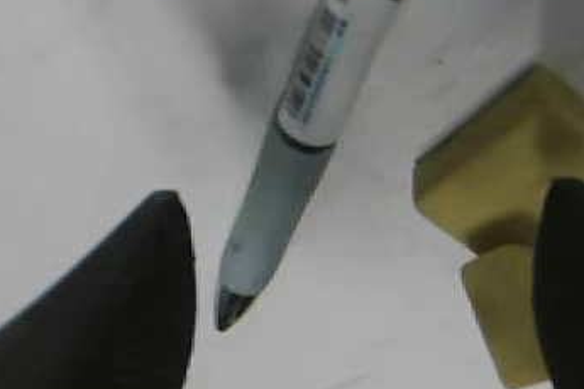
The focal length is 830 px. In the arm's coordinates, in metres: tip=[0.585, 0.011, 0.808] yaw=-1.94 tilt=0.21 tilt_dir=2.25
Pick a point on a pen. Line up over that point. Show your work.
Pen: pixel (371, 9)
Going straight down, the gripper lands at: (383, 101)
Error right in the picture ≈ -0.003 m
Error up in the picture ≈ 0.021 m
Picture right, in the arm's axes = (cos(yaw), sin(yaw)) = (cos(-1.94), sin(-1.94)) = (-0.361, -0.933)
Picture up, in the arm's axes = (-sin(yaw), cos(yaw)) = (0.933, -0.361)
Move = error right * picture right + error up * picture up = -0.003 * (-0.361, -0.933) + 0.021 * (0.933, -0.361) = (0.021, -0.005) m
New position = tip + move = (0.585, 0.011) + (0.021, -0.005) = (0.606, 0.006) m
Length of the move = sqrt(0.021^2 + (-0.005)^2) = 0.022 m
Lined up to begin with (within 0.02 m)? 0.022 >= 0.02, so no
